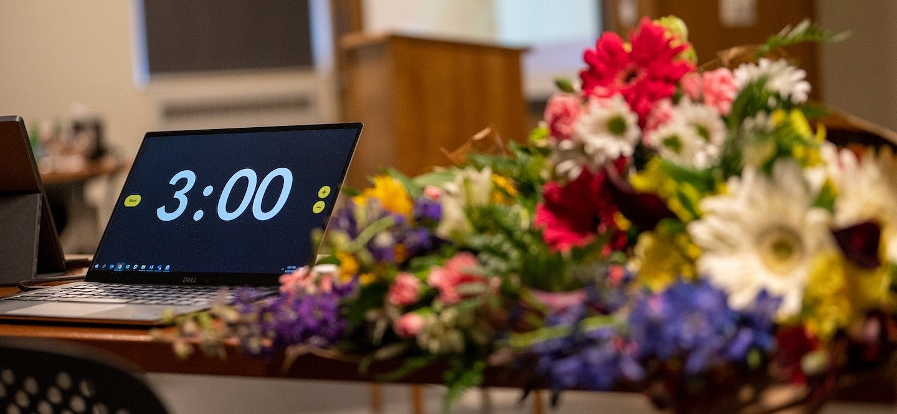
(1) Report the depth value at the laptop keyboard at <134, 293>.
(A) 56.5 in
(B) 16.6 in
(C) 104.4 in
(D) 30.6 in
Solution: (A)
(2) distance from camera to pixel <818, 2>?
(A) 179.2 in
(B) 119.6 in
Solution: (A)
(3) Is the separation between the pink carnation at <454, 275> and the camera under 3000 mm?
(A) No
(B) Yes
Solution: (B)
